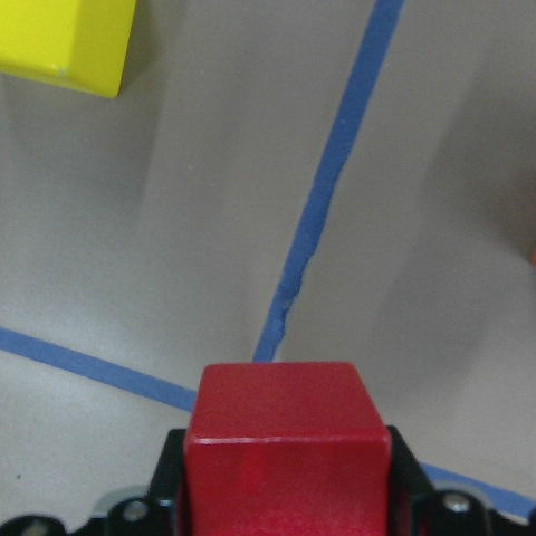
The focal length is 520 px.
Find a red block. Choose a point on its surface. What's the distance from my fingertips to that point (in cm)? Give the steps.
Where the fingertips would meet: at (280, 455), depth ≈ 16.0 cm
Red block: at (288, 443), depth ≈ 12.2 cm
Ahead = object depth - fingertip depth = 12.2 - 16.0 = -3.8 cm
Right of the fingertips ≈ -0.1 cm
Down from the fingertips ≈ -1.6 cm
Total distance = √(ahead² + right² + down²) = √((-3.8)² + (-0.1)² + (-1.6)²) = 4.1 cm
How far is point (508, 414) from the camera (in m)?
0.207
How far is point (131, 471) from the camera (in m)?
0.227
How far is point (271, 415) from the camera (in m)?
0.132
